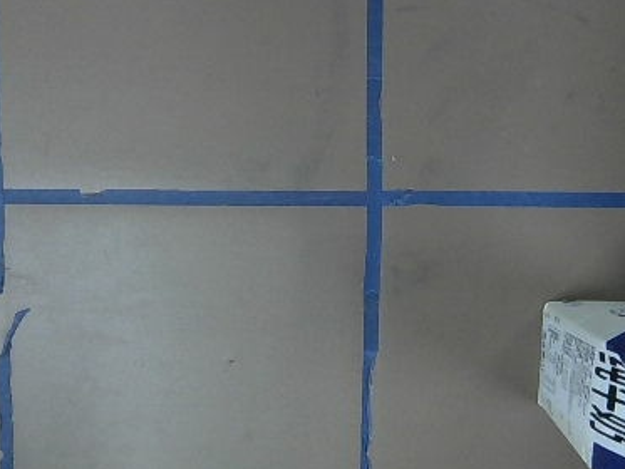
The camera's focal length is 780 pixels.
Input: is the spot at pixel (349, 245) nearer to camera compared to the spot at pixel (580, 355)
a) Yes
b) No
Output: b
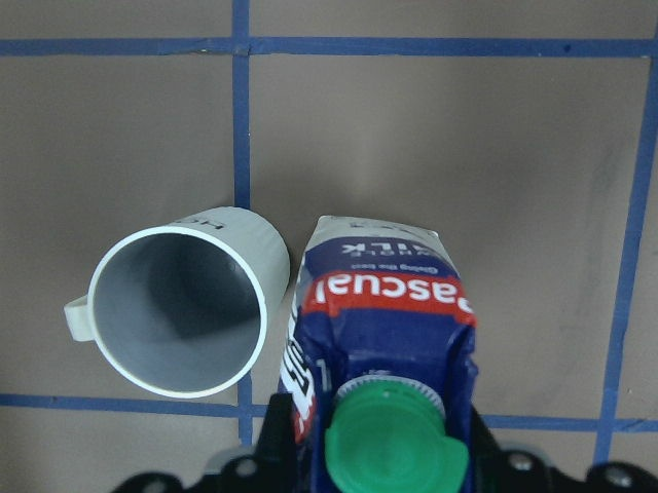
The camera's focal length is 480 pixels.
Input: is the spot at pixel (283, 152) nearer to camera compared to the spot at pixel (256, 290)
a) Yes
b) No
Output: b
